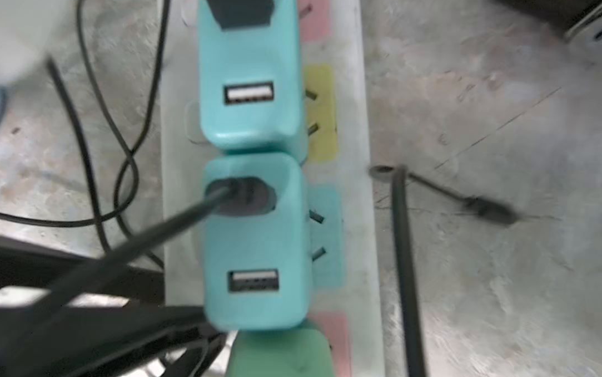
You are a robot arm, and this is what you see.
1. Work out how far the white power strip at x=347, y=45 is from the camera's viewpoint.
142 mm
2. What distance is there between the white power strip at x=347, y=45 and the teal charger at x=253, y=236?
84 mm
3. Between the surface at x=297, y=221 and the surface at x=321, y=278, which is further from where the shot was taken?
The surface at x=321, y=278
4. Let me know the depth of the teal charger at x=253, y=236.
90 mm
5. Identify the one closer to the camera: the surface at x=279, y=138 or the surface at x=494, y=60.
The surface at x=279, y=138
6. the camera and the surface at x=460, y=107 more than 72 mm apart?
Yep
